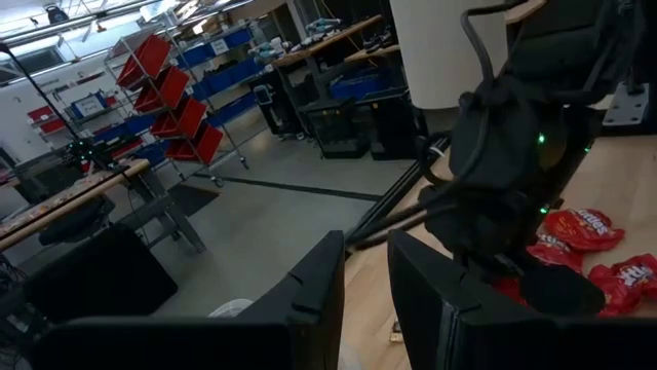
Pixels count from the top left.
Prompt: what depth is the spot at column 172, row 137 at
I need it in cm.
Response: About 352.0 centimetres from the camera.

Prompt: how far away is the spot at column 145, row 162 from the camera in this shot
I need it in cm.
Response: Around 228.7 centimetres.

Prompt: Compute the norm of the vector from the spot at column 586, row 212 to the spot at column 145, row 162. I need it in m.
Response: They're about 2.472 metres apart.

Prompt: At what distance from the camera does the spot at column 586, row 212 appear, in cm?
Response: 43.0 centimetres.

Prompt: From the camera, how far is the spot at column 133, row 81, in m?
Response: Depth: 3.412 metres.

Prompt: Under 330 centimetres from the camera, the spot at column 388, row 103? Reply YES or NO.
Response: YES

